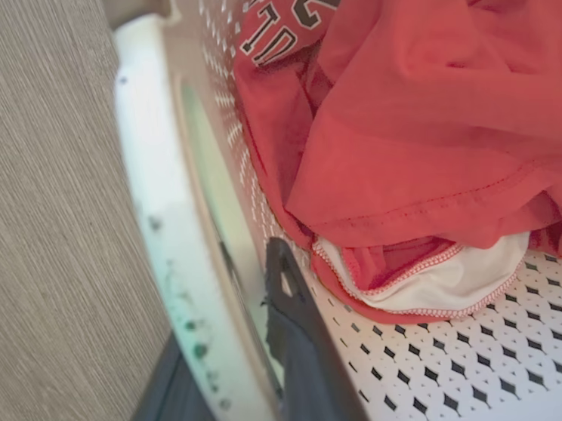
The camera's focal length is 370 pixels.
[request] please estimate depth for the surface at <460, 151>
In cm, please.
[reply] It's about 15.2 centimetres away.
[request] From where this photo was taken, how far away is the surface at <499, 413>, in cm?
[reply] Maybe 14.4 centimetres.
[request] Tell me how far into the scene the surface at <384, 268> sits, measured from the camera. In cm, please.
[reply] Close to 18.4 centimetres.
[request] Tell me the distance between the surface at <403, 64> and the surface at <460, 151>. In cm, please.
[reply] Estimated: 5.4 centimetres.
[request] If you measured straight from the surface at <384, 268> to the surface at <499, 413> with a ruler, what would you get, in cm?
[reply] Around 7.2 centimetres.
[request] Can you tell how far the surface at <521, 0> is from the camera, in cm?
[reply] That's 14.8 centimetres.
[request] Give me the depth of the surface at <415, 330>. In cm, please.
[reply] 18.5 centimetres or so.
